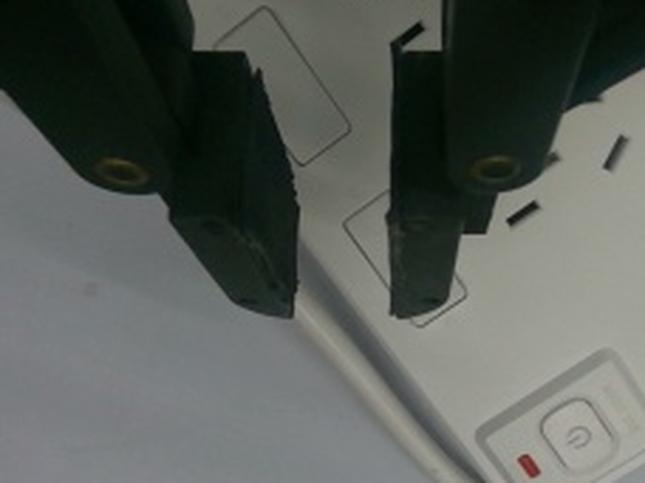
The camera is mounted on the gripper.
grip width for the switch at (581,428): 13 millimetres
